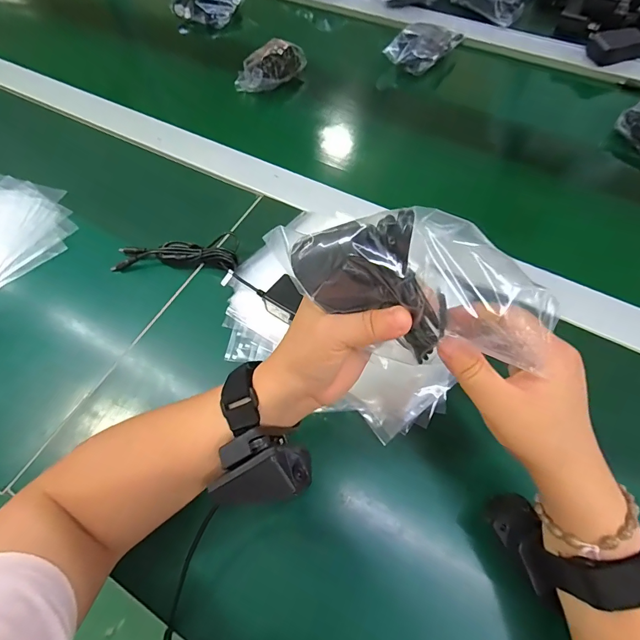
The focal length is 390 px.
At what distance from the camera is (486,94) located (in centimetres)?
112.2

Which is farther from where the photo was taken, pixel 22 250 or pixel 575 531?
pixel 22 250

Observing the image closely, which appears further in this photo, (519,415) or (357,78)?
(357,78)

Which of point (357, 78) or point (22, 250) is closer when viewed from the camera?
point (22, 250)

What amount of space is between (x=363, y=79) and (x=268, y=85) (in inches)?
33.80

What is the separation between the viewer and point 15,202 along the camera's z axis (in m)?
0.492

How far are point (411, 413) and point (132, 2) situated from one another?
4.085ft

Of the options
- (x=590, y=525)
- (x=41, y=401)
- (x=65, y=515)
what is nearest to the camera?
(x=590, y=525)

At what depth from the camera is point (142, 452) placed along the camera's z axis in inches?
11.08

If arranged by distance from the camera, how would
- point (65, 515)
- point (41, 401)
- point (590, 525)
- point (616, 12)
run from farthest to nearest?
point (616, 12)
point (41, 401)
point (65, 515)
point (590, 525)

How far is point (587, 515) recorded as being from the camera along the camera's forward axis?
0.706ft

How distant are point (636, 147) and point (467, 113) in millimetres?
778

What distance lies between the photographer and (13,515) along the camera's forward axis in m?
0.254

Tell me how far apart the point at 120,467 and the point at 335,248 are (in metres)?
0.218

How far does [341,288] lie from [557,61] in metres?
0.669

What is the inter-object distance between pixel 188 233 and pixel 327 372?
474 millimetres

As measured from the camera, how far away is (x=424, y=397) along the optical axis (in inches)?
14.05

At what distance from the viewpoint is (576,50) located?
614 millimetres

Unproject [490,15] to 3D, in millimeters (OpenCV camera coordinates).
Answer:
(290, -519, 661)

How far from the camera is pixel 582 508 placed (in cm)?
21.7

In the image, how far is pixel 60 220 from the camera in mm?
491

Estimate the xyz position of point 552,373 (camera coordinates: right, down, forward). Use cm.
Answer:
(12.8, 2.9, 21.4)

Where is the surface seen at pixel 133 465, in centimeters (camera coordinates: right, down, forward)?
(-13.4, 10.4, 27.9)
